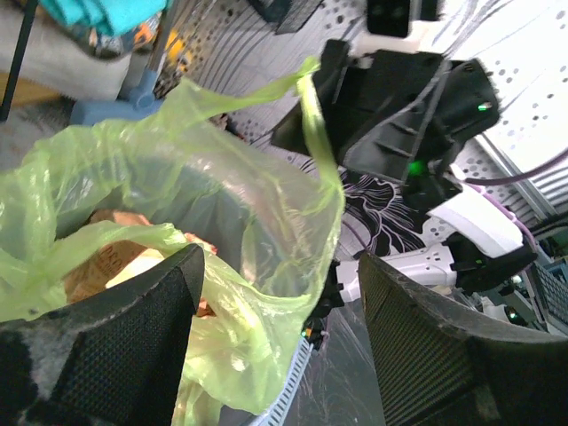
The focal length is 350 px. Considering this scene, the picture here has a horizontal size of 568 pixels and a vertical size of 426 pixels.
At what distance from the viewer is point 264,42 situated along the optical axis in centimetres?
81.5

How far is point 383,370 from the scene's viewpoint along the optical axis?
0.368ft

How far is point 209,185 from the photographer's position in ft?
1.120

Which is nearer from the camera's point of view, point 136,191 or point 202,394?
point 202,394

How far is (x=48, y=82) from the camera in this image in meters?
0.555

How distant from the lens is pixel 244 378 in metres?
0.212

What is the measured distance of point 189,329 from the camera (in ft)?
0.436

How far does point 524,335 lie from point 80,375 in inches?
3.27

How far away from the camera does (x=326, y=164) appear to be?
0.269 m

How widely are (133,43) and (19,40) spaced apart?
14.1 centimetres

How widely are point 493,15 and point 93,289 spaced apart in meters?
0.770

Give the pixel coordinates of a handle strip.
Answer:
(314, 115)

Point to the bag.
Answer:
(257,265)

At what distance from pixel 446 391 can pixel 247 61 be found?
2.960ft

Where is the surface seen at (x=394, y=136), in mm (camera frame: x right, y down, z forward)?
(80, -60, 251)

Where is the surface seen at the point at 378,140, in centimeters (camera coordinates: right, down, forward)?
(6.9, -5.7, 25.2)

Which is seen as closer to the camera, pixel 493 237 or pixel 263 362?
pixel 263 362

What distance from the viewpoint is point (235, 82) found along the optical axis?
2.939 ft

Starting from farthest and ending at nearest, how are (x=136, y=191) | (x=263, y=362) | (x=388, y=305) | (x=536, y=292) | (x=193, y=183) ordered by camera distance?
(x=536, y=292), (x=193, y=183), (x=136, y=191), (x=263, y=362), (x=388, y=305)
